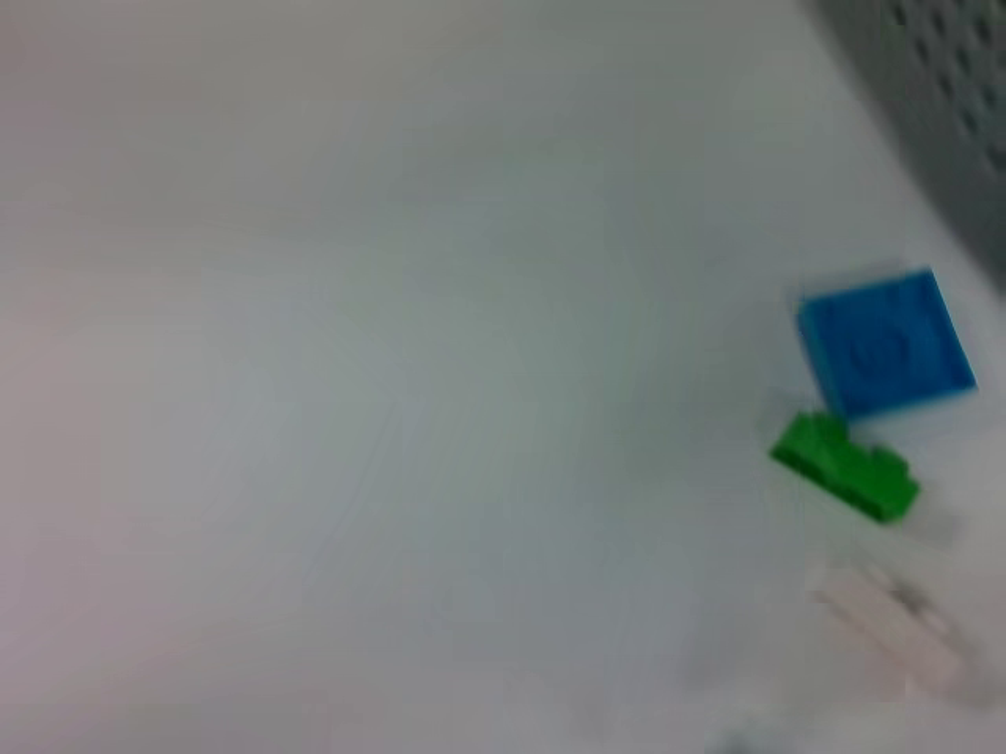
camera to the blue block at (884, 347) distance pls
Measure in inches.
9.2 inches.
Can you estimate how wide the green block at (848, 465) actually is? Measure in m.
0.014 metres.
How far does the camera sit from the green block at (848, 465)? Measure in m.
0.221 metres.
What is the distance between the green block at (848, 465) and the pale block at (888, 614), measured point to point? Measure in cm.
3.6 centimetres.
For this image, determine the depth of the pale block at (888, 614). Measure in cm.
22.2 centimetres.
